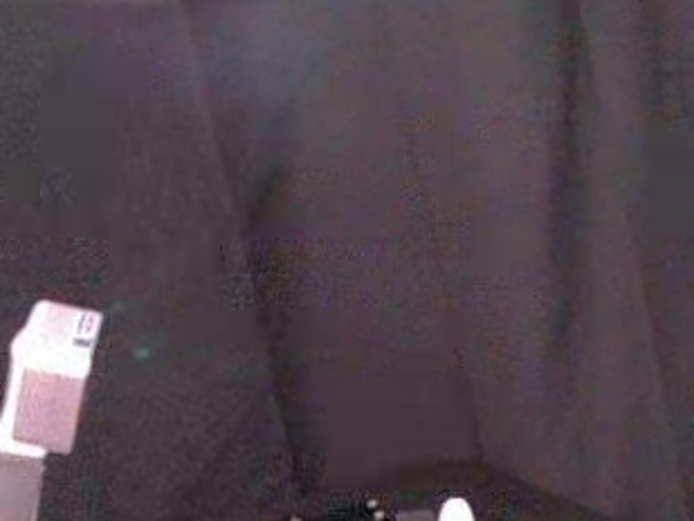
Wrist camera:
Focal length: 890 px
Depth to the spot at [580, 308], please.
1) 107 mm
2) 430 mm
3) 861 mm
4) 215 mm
3
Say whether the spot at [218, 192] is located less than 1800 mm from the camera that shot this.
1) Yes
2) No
1
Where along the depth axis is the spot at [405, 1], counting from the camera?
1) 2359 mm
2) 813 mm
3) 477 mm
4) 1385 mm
2
